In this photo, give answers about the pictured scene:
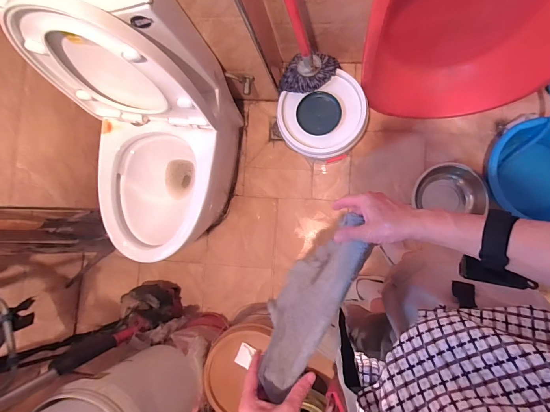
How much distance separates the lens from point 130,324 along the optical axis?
4.123 ft

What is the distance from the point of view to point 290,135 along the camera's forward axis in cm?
106.2

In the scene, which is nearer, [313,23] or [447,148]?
[313,23]

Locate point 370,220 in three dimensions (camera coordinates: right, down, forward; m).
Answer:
(0.131, 0.019, 0.413)

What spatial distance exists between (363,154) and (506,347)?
1144mm

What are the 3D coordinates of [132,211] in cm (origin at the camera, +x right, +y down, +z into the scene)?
(-49.5, 1.5, 114.1)

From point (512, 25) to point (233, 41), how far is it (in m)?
0.897

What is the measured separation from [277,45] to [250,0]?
335 millimetres

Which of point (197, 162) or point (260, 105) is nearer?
point (197, 162)

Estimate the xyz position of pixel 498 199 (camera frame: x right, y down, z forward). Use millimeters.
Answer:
(879, -27, 1146)

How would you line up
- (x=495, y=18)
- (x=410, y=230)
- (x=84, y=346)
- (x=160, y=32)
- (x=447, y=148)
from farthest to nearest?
(x=447, y=148) > (x=84, y=346) > (x=495, y=18) > (x=160, y=32) > (x=410, y=230)

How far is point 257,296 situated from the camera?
139.8cm

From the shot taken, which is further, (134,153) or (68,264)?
(68,264)

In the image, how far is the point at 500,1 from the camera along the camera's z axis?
2.912 ft

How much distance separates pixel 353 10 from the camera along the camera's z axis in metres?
1.019

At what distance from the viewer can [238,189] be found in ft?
4.690

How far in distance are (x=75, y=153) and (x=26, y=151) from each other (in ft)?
0.607

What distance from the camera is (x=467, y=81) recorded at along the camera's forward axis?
3.752ft

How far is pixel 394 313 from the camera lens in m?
0.528

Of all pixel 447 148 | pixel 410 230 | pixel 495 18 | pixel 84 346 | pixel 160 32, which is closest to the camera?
pixel 410 230

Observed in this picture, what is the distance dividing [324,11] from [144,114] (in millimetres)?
703

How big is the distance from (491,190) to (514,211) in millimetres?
123

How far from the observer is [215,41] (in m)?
0.937
